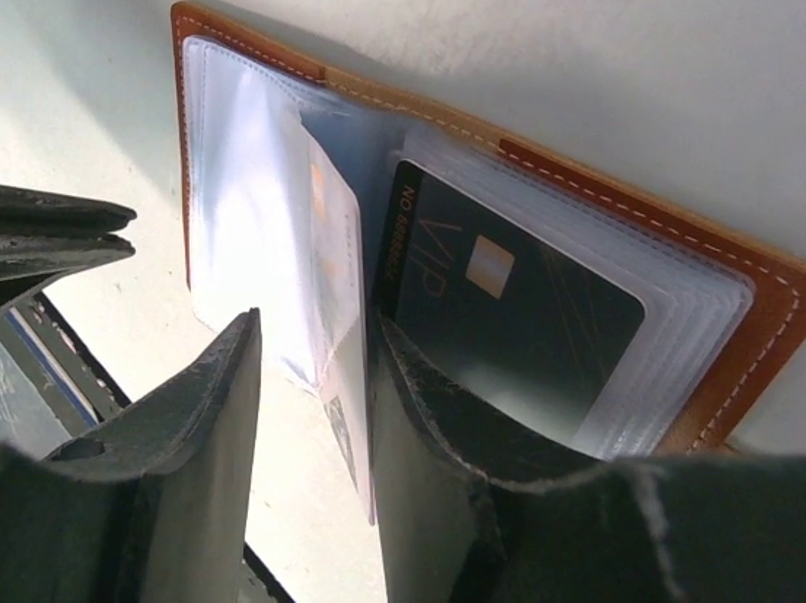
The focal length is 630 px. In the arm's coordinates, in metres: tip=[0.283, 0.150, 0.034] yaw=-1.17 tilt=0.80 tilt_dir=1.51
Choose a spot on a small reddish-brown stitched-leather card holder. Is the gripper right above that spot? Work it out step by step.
Small reddish-brown stitched-leather card holder: pixel (787, 286)
Spot straight below the gripper: (328, 313)
Offset right in the picture ≈ 0.081 m
Offset up in the picture ≈ 0.038 m
Picture right, in the arm's axes = (cos(yaw), sin(yaw)) = (cos(-1.17), sin(-1.17)) = (0.390, -0.921)
Picture up, in the arm's axes = (-sin(yaw), cos(yaw)) = (0.921, 0.390)
Move = offset right × picture right + offset up × picture up = 0.081 × (0.390, -0.921) + 0.038 × (0.921, 0.390) = (0.067, -0.060) m
Target = tip + move = (0.283, 0.150) + (0.067, -0.060) = (0.350, 0.090) m
Length of the move = √(0.067² + (-0.060)²) = 0.090 m
Lined up (within 0.02 m)? 0.090 ≥ 0.02, so no
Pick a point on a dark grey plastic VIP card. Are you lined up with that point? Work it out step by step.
Dark grey plastic VIP card: pixel (516, 319)
Spot straight below the gripper: (328, 313)
Offset right in the picture ≈ 0.046 m
Offset up in the picture ≈ 0.021 m
Picture right, in the arm's axes = (cos(yaw), sin(yaw)) = (cos(-1.17), sin(-1.17)) = (0.390, -0.921)
Picture up, in the arm's axes = (-sin(yaw), cos(yaw)) = (0.921, 0.390)
Move = offset right × picture right + offset up × picture up = 0.046 × (0.390, -0.921) + 0.021 × (0.921, 0.390) = (0.037, -0.034) m
Target = tip + move = (0.283, 0.150) + (0.037, -0.034) = (0.320, 0.116) m
Length of the move = √(0.037² + (-0.034)²) = 0.050 m
Lined up (within 0.02 m)? 0.050 ≥ 0.02, so no
